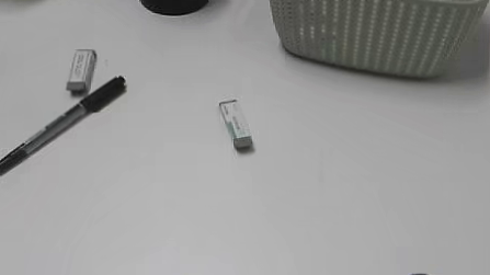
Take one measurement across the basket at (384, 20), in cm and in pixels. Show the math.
True size ≈ 18.4 cm
Edge pixels: (274, 21), (477, 21)
Size in the image = 477 − 274 = 203 px
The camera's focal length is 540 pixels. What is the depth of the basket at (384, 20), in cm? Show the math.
Distance from the camera = focal length × true size ÷ size in the image = 540 × 18.4 ÷ 203 = 48.9 cm
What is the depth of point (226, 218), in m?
0.417
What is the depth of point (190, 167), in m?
0.446
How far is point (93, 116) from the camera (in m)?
0.475
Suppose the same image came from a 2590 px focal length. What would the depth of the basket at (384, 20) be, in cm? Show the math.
Distance from the camera = focal length × true size ÷ size in the image = 2590 × 18.4 ÷ 203 = 234.8 cm
